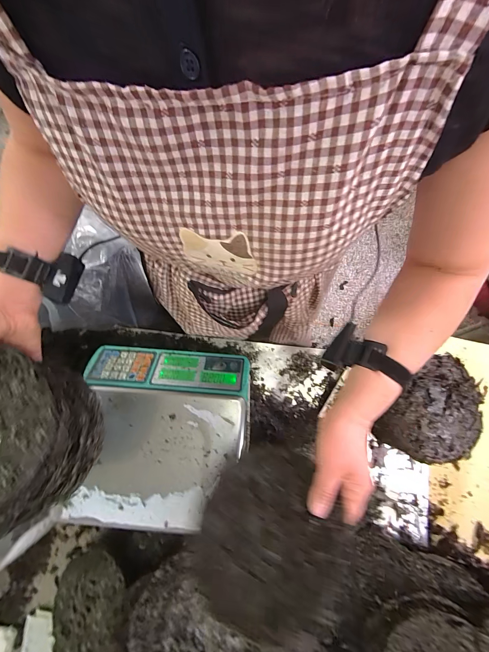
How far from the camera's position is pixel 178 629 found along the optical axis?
0.43m

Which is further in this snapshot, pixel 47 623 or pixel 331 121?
pixel 47 623

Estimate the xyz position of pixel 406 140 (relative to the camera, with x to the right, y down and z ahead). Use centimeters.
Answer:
(9.7, -11.0, 17.0)

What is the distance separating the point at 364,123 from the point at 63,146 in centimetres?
19.6

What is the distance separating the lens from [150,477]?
498 mm

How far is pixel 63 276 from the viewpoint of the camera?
393 millimetres

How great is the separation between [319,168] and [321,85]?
4.1 centimetres

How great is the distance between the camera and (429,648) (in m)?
0.47

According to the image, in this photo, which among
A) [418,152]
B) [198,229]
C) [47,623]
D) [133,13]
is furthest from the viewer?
[47,623]

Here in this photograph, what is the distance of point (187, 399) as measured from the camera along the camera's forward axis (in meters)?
0.52

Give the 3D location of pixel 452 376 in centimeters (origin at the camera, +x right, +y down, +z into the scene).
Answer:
(39.2, 9.4, 53.9)

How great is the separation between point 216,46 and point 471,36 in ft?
0.38

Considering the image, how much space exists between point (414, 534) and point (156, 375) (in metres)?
0.65

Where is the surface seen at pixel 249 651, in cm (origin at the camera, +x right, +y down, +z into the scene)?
(0.8, 50.8, 44.6)

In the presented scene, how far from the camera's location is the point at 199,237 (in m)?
0.23

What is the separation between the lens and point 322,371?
2.327ft

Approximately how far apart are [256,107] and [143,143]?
2.90 inches

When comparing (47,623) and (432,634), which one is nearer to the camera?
(432,634)

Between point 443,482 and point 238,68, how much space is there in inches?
32.71

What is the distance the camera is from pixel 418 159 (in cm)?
18.5

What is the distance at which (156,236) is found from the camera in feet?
0.79

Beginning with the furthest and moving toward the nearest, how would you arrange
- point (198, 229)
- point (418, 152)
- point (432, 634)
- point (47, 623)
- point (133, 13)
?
point (47, 623) > point (432, 634) > point (198, 229) > point (418, 152) > point (133, 13)

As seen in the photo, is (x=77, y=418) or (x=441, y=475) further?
(x=441, y=475)
